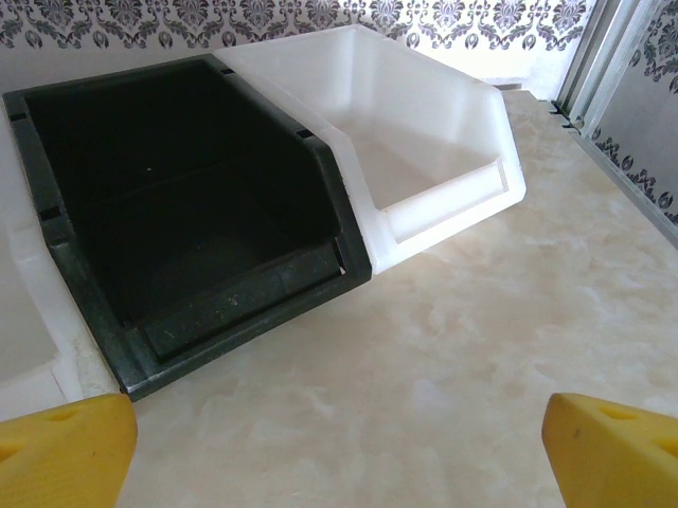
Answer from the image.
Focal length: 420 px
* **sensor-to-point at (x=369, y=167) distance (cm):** 32.1
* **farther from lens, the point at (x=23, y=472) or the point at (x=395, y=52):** point at (x=395, y=52)
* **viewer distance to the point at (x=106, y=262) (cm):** 24.4
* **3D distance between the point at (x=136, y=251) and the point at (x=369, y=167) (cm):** 17.5
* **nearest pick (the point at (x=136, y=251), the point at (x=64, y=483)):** point at (x=64, y=483)
